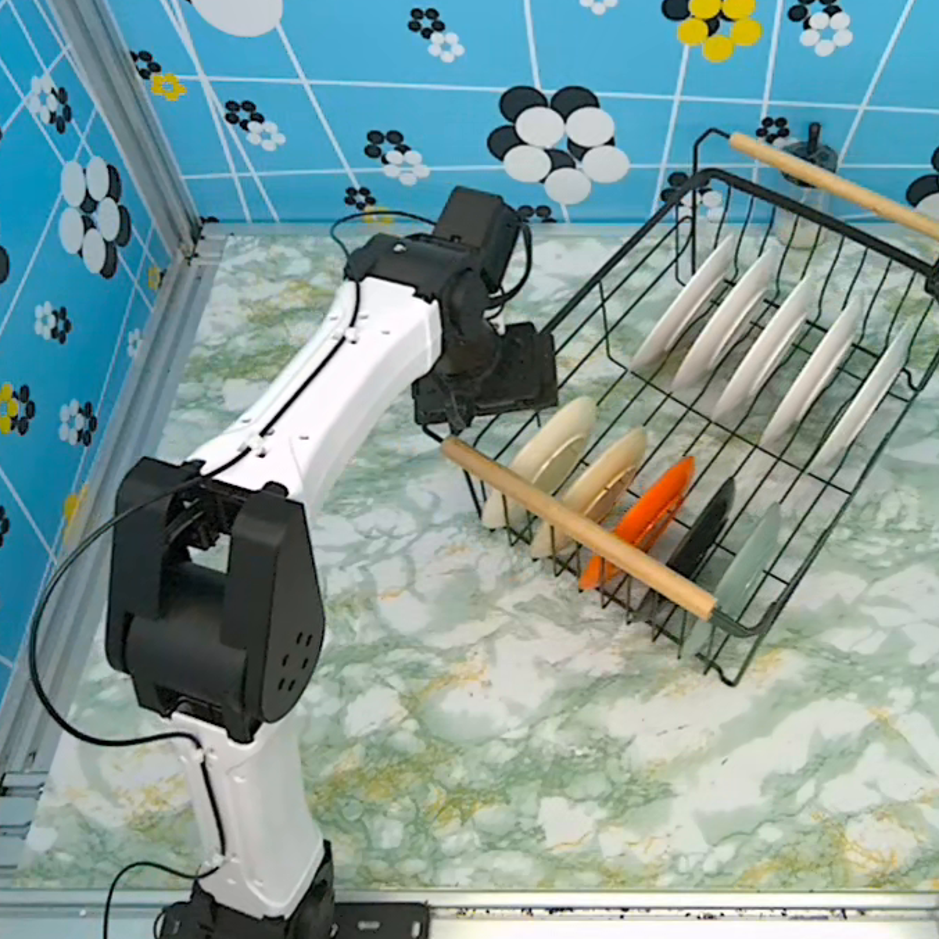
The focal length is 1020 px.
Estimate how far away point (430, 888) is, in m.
0.786
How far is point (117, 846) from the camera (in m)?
0.807
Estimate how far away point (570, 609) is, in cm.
92.7
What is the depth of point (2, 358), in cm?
91.1
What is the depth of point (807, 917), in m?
0.785
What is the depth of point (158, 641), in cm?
50.5
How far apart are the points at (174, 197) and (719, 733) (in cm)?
85.2
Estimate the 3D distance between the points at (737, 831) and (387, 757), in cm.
29.0
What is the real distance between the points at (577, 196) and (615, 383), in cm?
28.7
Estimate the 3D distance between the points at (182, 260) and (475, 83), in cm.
44.0
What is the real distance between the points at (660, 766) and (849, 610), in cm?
21.9
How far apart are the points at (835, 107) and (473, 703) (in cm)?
72.1
